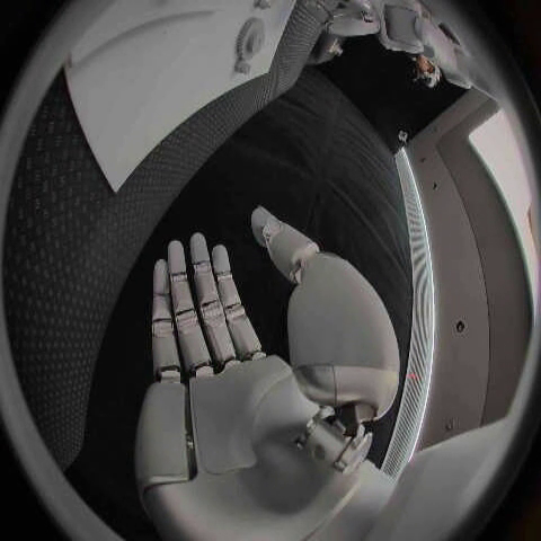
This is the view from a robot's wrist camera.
**How much distance separates the camera from pixel (337,117) (millimetres)?**
It's 1130 mm away.

**How much distance separates the camera from pixel (143,240) (millimetres)?**
It's 204 mm away.

**How much distance separates the camera from pixel (319,156) (millimetres)?**
It's 894 mm away.

